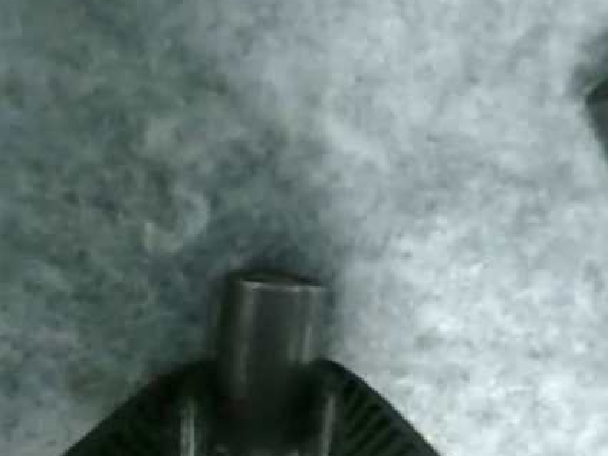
how far away is the sleeve at pixel x=268, y=322 from the camera in this shot
Tell me briefly.
That's 10.4 cm.

In the actual world, the sleeve at pixel x=268, y=322 is how far from the spot at x=347, y=160? Tell me briefly.
Best guess: 3.4 cm.

Give an estimate of the distance between the spot at x=56, y=440 and the spot at x=75, y=299. Tell me briefly.
2.5 cm or so.

How far off is the spot at x=30, y=104 from whoever took this picture? Tell me briefly.
Close to 10.7 cm.

What distance is the spot at x=56, y=440 from the camera at? Tell me briefly.
It's roughly 11.2 cm from the lens.

